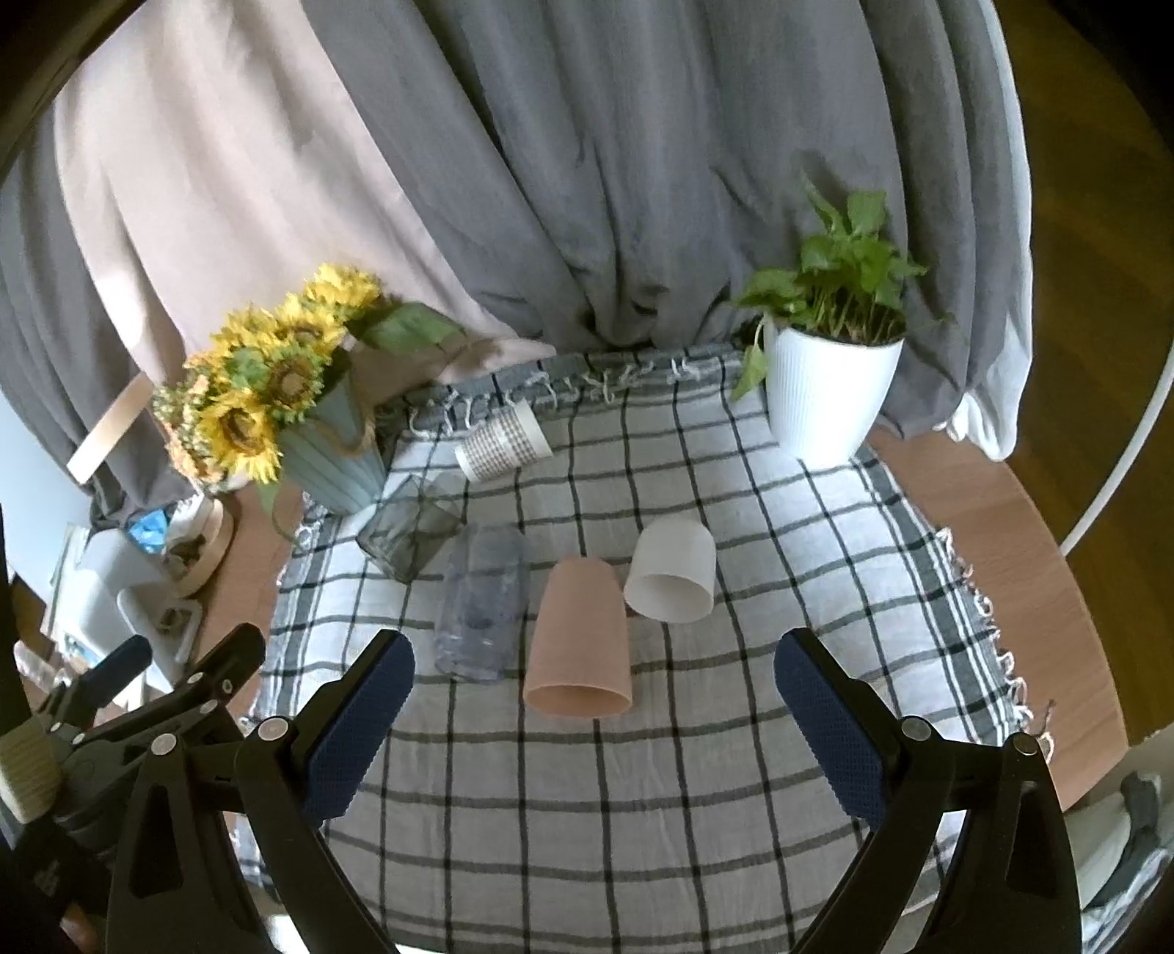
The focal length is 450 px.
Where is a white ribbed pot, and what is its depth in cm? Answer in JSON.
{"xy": [825, 389], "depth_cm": 35.1}
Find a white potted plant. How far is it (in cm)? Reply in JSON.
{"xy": [829, 336], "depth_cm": 31.6}
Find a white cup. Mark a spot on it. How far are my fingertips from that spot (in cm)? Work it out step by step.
Where the fingertips would meet: pixel (596, 628), depth ≈ 12.9 cm
White cup: pixel (674, 561), depth ≈ 32.0 cm
Ahead = object depth − fingertip depth = 32.0 − 12.9 = 19.1 cm
Right of the fingertips ≈ 5.7 cm
Down from the fingertips ≈ 0.5 cm
Straight-line distance = √(ahead² + right² + down²) = √(19.1² + 5.7² + 0.5²) = 19.9 cm
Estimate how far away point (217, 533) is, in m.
0.49
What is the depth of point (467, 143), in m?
0.31
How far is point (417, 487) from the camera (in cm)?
44.5
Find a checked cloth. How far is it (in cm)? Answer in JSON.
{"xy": [682, 823], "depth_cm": 24.6}
